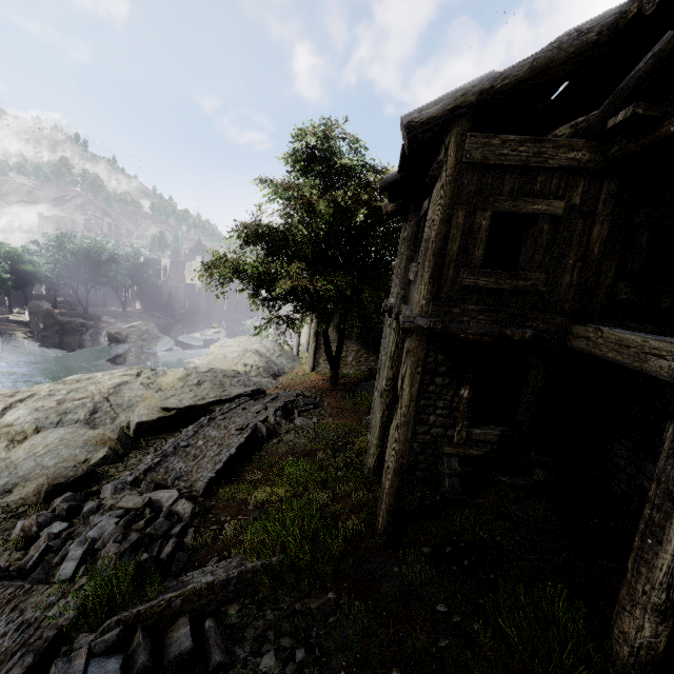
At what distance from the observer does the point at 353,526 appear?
6.65 meters

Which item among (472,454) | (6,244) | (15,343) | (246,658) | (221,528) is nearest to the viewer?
(246,658)

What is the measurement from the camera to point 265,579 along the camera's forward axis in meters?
5.26

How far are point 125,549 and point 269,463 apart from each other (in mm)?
4390

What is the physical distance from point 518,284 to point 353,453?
6999 millimetres

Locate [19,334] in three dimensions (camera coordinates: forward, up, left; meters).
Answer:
(35.31, 0.28, 33.27)

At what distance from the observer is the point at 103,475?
955 cm

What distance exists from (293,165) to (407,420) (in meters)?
13.2

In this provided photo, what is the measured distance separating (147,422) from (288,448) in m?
5.64

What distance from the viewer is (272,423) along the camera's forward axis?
1277 cm

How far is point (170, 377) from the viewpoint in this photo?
16938mm

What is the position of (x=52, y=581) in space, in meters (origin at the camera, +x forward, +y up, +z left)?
(5.52, -4.01, 4.67)

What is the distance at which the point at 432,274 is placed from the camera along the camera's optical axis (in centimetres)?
570

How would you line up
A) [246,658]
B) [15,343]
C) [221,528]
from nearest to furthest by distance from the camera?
1. [246,658]
2. [221,528]
3. [15,343]

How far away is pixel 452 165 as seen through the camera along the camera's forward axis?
538 cm

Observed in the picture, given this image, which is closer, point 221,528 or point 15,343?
point 221,528

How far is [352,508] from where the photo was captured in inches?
290

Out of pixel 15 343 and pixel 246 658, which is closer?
pixel 246 658

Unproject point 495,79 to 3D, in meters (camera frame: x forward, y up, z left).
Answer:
(5.04, 3.85, -2.37)

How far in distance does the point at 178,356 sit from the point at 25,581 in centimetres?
3652

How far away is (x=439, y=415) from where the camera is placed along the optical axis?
8.26 meters

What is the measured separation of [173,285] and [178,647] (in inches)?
2725

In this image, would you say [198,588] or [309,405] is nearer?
[198,588]
